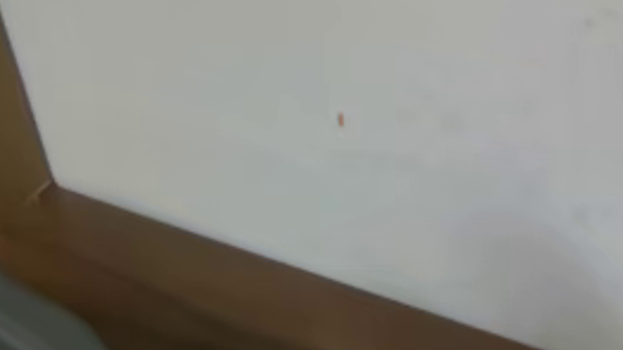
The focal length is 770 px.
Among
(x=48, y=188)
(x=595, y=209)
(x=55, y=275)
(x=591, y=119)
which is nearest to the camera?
(x=591, y=119)

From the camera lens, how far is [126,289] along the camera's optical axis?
68.6 centimetres

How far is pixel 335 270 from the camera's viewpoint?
676mm

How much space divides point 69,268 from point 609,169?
47.4 centimetres

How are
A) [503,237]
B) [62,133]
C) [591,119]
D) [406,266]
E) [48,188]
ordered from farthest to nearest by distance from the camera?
[48,188]
[62,133]
[406,266]
[503,237]
[591,119]

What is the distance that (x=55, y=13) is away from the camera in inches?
25.75

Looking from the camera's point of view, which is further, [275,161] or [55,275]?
[55,275]

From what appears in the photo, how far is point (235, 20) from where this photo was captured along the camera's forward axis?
0.57 meters

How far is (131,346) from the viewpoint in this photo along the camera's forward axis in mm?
632

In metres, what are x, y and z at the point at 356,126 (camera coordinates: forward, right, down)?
(0.574, 0.032, -0.036)

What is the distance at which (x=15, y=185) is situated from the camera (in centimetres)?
76.3

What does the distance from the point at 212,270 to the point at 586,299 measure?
316 mm

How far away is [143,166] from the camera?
2.371 ft

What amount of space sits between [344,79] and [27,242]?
384mm

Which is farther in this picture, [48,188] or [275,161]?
[48,188]

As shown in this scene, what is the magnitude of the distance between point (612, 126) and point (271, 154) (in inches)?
10.39

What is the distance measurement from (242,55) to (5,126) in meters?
0.29

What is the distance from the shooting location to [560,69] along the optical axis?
1.555 ft

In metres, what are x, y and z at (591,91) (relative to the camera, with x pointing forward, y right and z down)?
(0.473, 0.166, -0.050)

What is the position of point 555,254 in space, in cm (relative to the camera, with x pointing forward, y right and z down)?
(55.7, 17.0, 5.6)

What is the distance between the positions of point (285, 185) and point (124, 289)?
18.0cm

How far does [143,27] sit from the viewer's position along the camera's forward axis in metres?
0.62

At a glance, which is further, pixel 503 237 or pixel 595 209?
pixel 503 237
